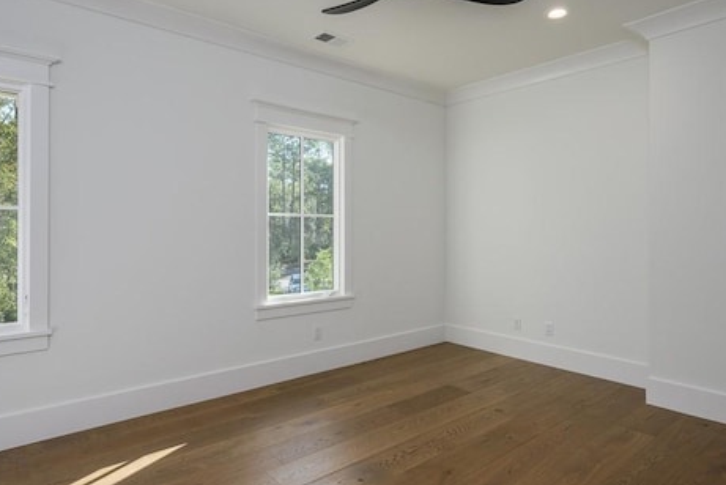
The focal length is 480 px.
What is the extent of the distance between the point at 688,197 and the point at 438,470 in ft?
8.13

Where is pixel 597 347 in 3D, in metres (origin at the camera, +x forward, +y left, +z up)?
(4.04, -1.99, -0.88)

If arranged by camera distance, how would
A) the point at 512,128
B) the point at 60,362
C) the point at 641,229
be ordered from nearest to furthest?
the point at 60,362, the point at 641,229, the point at 512,128

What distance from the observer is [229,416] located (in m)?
3.27

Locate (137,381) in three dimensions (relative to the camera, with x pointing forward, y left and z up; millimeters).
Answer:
(3273, 1481, -916)

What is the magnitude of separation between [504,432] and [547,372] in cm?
138

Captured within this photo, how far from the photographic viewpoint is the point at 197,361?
3.53m

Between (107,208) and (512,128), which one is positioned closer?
(107,208)

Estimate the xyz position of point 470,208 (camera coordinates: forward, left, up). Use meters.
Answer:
(5.04, -1.13, 0.36)

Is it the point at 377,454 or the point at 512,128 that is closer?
the point at 377,454

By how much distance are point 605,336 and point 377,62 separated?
3.05m

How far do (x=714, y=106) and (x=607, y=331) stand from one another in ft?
6.19

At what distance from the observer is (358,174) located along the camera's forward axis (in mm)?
4467

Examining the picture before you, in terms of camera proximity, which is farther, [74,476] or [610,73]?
[610,73]

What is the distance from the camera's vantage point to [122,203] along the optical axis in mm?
3180

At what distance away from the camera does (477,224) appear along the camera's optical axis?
496 cm

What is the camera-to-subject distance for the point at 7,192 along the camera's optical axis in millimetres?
2862

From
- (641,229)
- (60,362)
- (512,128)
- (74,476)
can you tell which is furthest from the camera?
(512,128)

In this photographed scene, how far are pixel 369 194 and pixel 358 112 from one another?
764mm

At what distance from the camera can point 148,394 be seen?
3.30 meters

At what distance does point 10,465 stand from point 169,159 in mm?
1955

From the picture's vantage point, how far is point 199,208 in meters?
3.51

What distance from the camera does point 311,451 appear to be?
278cm
